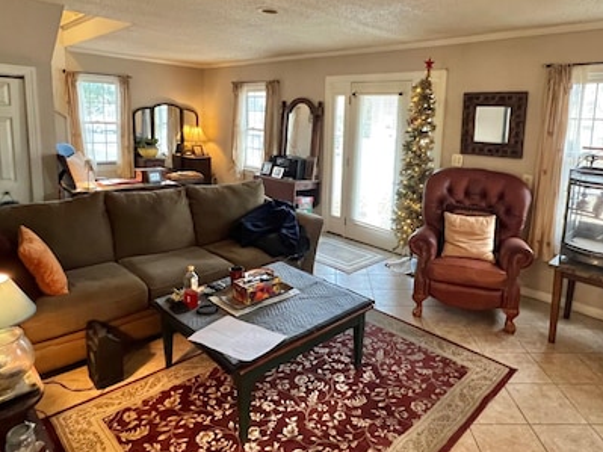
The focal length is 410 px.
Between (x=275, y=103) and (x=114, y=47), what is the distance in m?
2.20

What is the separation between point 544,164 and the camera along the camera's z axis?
3.05 metres

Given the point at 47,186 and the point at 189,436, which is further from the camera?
the point at 47,186

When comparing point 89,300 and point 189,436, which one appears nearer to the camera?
point 189,436

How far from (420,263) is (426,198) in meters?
0.69

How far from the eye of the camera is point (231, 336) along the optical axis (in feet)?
6.74

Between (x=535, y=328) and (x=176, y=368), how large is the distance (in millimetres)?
2458

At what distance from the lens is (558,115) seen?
2906mm

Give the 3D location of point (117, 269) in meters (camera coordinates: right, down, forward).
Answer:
(-1.16, 0.25, 2.86)

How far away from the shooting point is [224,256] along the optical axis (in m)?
3.22

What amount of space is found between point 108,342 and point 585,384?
266cm

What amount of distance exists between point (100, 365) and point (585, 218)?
3156 millimetres

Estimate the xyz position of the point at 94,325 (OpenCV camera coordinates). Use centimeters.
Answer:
(-109, 51, 243)

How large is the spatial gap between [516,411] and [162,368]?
1.97m

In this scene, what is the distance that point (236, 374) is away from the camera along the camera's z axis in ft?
6.17

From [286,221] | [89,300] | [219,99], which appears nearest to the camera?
[89,300]

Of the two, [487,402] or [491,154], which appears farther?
[491,154]

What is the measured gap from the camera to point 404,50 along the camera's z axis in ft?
12.8

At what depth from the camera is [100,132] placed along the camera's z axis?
6138 millimetres

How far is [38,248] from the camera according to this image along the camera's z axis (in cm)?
245

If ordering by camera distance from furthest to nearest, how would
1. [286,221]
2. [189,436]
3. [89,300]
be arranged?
[286,221] > [89,300] > [189,436]

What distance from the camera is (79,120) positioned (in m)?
5.88

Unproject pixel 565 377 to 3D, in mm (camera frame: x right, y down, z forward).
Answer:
(1593, 892, 2366)
